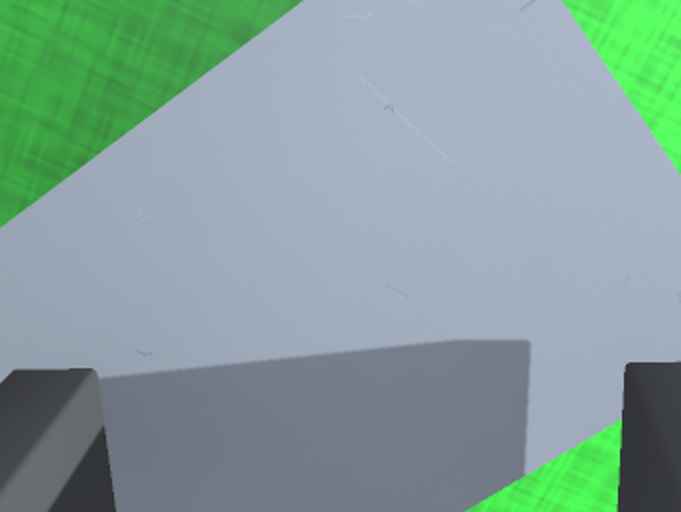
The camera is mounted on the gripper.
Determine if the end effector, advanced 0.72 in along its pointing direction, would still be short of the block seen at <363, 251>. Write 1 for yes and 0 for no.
0
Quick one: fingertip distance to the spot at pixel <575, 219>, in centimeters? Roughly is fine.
Approximately 3 cm.
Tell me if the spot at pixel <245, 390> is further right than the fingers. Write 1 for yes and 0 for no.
0
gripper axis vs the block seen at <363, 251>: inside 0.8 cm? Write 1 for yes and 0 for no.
0
